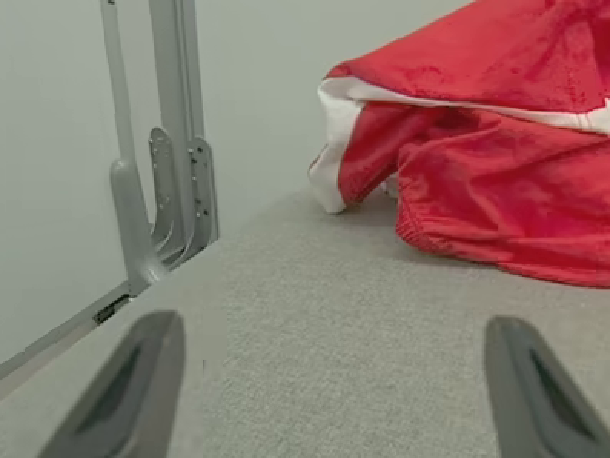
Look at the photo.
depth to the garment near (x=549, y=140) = 39.8cm.
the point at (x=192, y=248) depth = 112.3cm.
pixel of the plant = Not in frame.
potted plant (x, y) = No potted plant in view.
